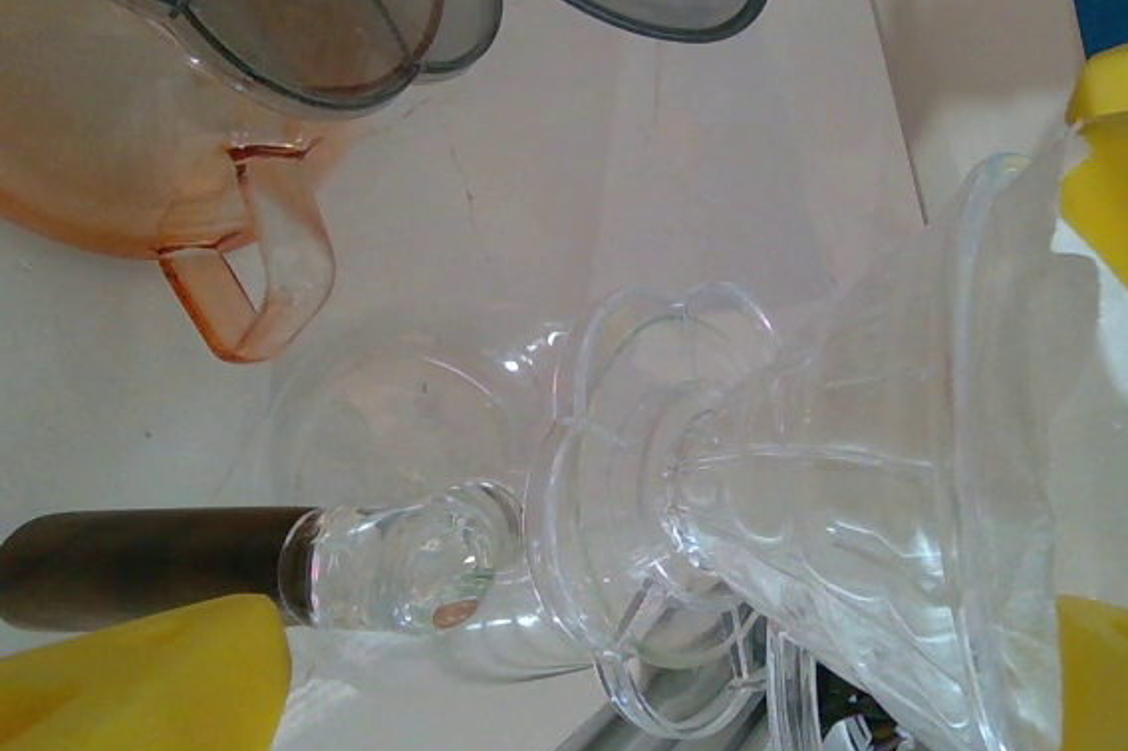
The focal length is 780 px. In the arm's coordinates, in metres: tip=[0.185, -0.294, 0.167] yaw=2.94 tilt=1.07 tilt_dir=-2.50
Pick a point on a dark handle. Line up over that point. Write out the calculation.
Dark handle: pixel (76, 569)
Going straight down, the gripper lands at: (394, 616)
Gap right in the picture ≈ -0.033 m
Gap up in the picture ≈ 0.008 m
Picture right, in the arm's axes = (cos(yaw), sin(yaw)) = (cos(2.94), sin(2.94)) = (-0.980, 0.200)
Picture up, in the arm's axes = (-sin(yaw), cos(yaw)) = (-0.200, -0.980)
Move = gap right × picture right + gap up × picture up = -0.033 × (-0.980, 0.200) + 0.008 × (-0.200, -0.980) = (0.031, -0.014) m
Target = tip + move = (0.185, -0.294) + (0.031, -0.014) = (0.216, -0.308) m
Distance to move = √(0.031² + (-0.014)²) = 0.034 m
Lined up before the move (within 0.02 m)? 0.034 ≥ 0.02, so no
